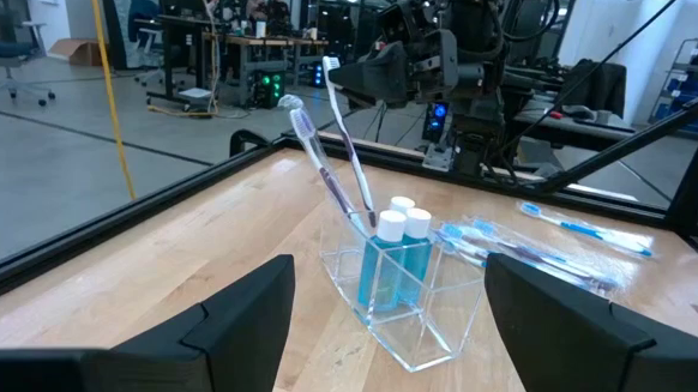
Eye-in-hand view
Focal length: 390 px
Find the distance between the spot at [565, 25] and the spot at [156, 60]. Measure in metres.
4.30 meters
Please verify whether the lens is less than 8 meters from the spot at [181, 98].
yes
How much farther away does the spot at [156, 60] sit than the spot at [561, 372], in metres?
4.13 meters
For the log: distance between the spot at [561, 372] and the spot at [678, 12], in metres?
4.64 meters
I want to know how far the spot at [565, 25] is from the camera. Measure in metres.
3.90 meters
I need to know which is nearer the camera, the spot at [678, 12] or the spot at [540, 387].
the spot at [540, 387]
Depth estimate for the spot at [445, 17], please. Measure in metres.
0.44 meters
